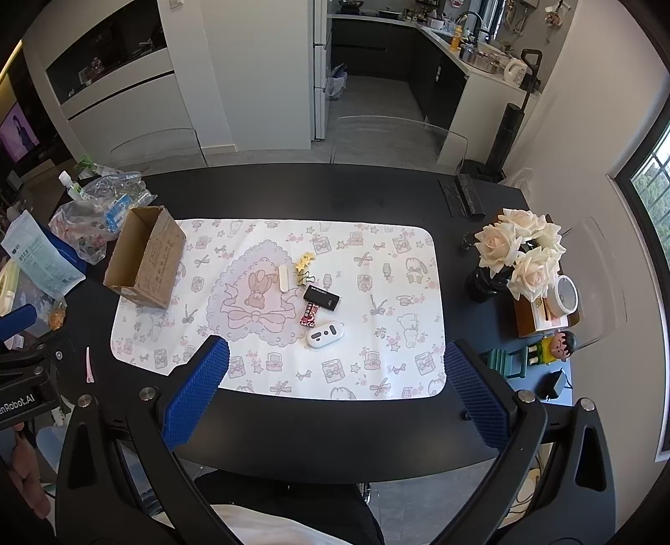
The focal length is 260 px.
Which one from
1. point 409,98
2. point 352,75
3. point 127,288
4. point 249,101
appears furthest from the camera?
point 352,75

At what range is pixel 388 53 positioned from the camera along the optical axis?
210.5 cm

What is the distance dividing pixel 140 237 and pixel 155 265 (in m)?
0.135

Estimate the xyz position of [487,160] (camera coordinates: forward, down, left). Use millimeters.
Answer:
(1500, -802, -1102)

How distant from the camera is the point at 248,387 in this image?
0.449 metres

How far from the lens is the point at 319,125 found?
1.685 m

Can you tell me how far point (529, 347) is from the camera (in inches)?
19.21

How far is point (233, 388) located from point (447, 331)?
456mm

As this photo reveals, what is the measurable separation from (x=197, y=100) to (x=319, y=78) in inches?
33.65

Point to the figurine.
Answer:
(553, 346)

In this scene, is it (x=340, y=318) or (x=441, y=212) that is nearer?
(x=340, y=318)

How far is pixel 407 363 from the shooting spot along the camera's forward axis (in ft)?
1.575

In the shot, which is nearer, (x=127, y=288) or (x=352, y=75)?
(x=127, y=288)

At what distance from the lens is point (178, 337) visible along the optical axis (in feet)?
1.572

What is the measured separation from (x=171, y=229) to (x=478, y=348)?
0.741 m

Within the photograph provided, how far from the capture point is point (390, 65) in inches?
88.98

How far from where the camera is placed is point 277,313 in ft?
1.689

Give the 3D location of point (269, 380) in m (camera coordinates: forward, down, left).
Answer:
(0.458, 0.209, 0.127)
